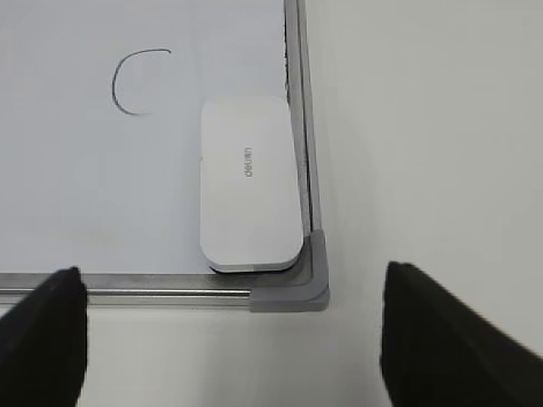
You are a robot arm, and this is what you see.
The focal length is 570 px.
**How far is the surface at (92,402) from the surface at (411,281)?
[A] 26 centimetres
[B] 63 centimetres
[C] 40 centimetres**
A

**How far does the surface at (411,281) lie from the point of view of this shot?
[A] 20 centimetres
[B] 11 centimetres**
B

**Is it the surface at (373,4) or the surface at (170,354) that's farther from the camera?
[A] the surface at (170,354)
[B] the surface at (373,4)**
B

